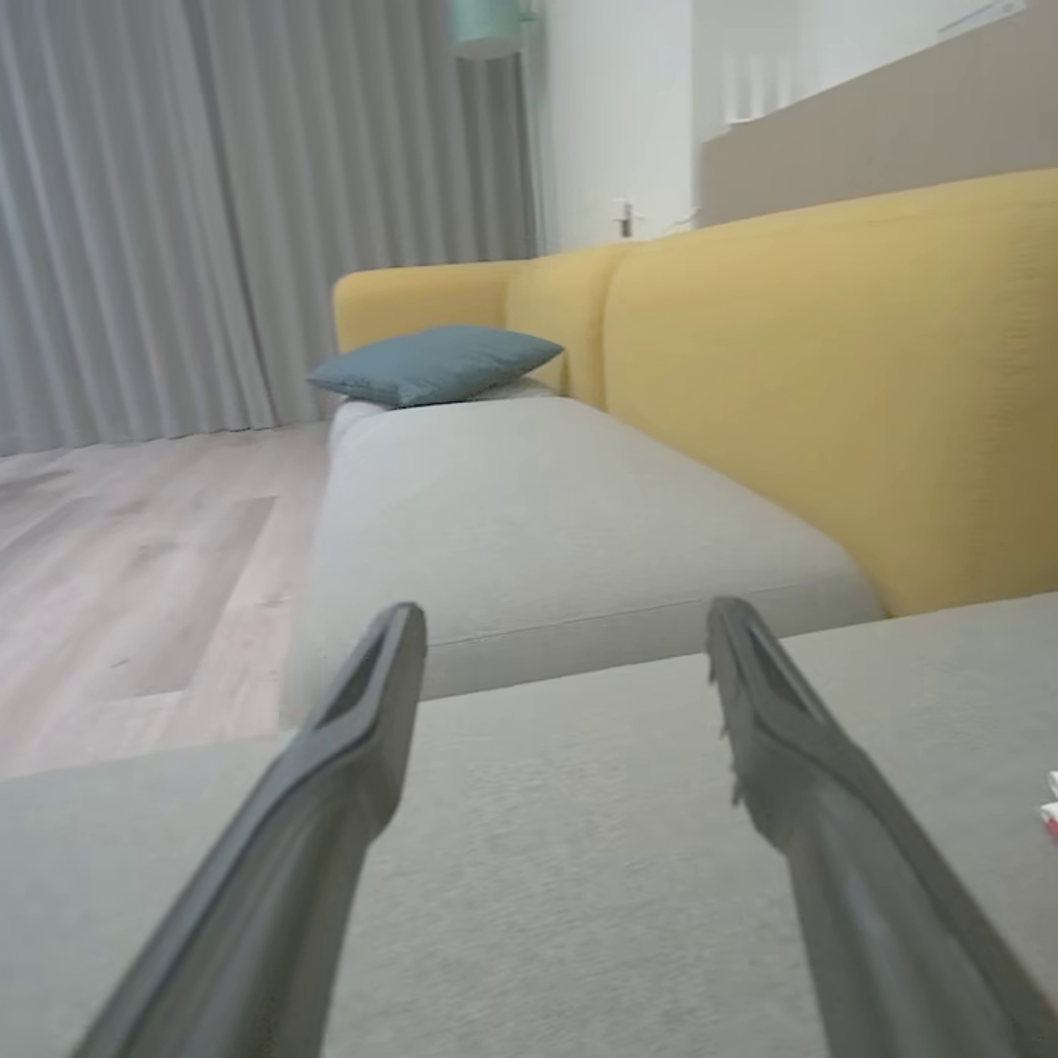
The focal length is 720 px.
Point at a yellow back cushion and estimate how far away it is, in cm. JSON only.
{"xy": [557, 288], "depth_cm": 190.4}
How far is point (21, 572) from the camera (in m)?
1.789
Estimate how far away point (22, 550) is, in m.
1.947
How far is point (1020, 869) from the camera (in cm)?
27.2
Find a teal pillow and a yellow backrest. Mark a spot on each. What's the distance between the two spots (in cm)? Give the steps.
Teal pillow: pixel (434, 365), depth ≈ 165.5 cm
Yellow backrest: pixel (949, 357), depth ≈ 61.8 cm
Difference across the image ≈ 68.9 cm
Depth difference = 165.5 - 61.8 = 103.7 cm
Distance = sqrt(difference across the image^2 + depth difference^2) = sqrt(68.9^2 + 103.7^2) = 124.5 cm
